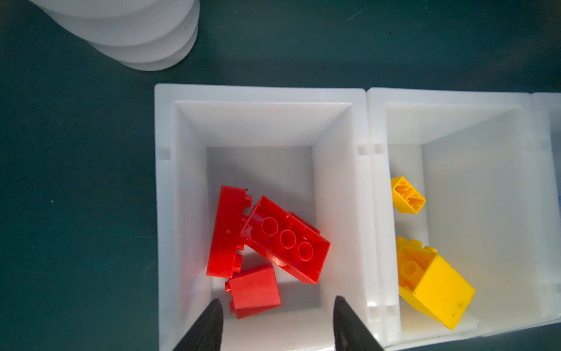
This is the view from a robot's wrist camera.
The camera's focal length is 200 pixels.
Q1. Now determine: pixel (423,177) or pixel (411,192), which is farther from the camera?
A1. Pixel (423,177).

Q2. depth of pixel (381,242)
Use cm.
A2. Roughly 11.4 centimetres.

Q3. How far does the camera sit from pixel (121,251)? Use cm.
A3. Roughly 16.8 centimetres.

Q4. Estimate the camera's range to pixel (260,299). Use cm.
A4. Roughly 15.3 centimetres.

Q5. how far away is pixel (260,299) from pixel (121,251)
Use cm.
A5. Roughly 12.6 centimetres.

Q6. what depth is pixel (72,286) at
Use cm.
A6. Roughly 16.2 centimetres.

